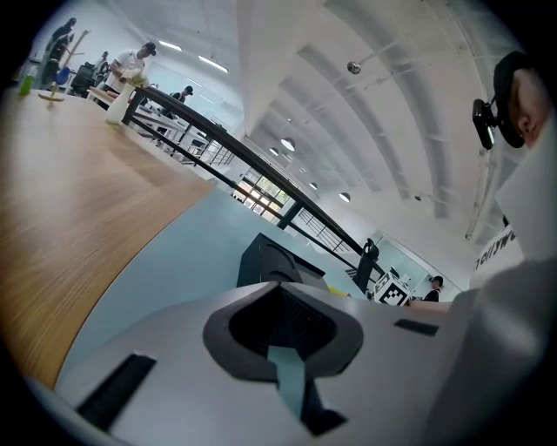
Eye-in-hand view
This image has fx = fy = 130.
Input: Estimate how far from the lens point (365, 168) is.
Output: ~4.02 meters.
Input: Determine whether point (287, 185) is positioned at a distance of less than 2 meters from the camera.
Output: Yep.
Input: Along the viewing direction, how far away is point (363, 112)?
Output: ~2.35 meters.
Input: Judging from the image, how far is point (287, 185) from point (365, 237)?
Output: ~5.84 meters.
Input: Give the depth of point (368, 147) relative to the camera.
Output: ~3.21 meters.
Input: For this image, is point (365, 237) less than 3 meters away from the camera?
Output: Nope.
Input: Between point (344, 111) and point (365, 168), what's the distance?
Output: ~2.21 meters.
